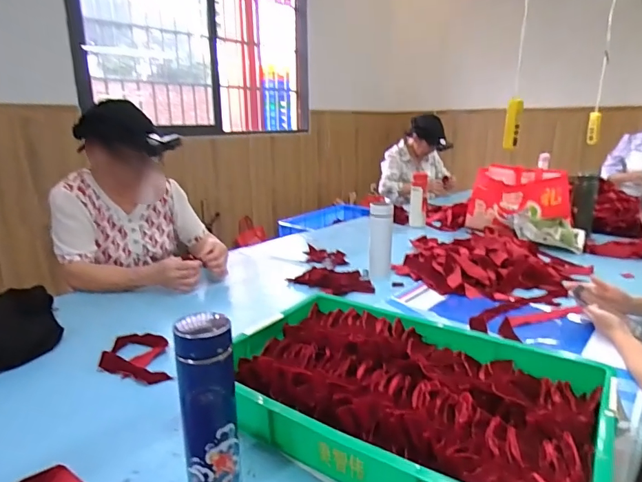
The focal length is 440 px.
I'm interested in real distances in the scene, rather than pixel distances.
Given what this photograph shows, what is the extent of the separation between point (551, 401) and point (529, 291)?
0.583 meters

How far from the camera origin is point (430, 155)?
2820 mm

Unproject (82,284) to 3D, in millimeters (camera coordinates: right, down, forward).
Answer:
(-590, 108, 1083)

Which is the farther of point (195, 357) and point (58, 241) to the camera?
point (58, 241)

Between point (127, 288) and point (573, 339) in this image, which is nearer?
point (573, 339)

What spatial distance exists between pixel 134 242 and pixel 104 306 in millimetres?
311

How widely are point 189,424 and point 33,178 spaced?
2.532 meters

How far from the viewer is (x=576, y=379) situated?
27.18 inches

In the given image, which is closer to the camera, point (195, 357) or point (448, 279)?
point (195, 357)

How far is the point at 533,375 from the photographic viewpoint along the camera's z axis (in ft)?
2.374

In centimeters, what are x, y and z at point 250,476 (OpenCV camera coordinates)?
(-9.2, 30.6, 56.8)

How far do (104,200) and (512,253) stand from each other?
1249 mm

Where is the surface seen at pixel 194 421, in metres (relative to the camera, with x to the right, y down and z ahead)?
(-0.143, 0.203, 0.494)

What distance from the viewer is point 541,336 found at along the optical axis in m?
0.941

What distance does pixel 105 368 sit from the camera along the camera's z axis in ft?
2.670

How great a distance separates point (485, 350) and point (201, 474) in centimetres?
51.2

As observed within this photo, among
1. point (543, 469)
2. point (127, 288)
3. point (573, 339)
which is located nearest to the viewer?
point (543, 469)

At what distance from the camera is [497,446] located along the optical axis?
1.866 ft

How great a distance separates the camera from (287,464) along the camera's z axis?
59.3cm

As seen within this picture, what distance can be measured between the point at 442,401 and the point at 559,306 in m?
0.639

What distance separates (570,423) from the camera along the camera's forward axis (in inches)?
22.61

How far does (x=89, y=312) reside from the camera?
1054mm

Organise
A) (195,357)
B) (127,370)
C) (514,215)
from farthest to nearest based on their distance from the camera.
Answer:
(514,215)
(127,370)
(195,357)
